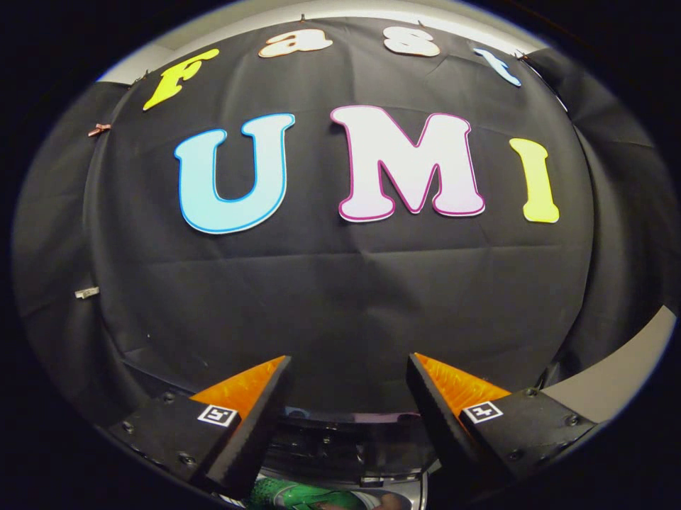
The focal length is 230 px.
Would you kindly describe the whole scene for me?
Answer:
A wide, round fisheye view shows a dark hanging backdrop with colourful letters spelling "Fast UMI". Two gripper fingers with orange parts and small black-and-white markers reach in from the bottom. Between them, at the lower edge, part of something green is visible.
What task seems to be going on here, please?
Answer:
No clear task; the gripper is empty
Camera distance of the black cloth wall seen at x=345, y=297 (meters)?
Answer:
The camera is 0.503 m from the black cloth wall seen at x=345, y=297.
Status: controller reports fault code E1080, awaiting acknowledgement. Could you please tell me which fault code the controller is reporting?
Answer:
The controller is reporting fault code E1080.
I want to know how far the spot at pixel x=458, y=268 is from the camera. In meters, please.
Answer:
0.490 m, roughly.
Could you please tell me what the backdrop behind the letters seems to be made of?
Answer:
Black cloth
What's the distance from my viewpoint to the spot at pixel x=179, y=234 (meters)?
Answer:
0.477 m.
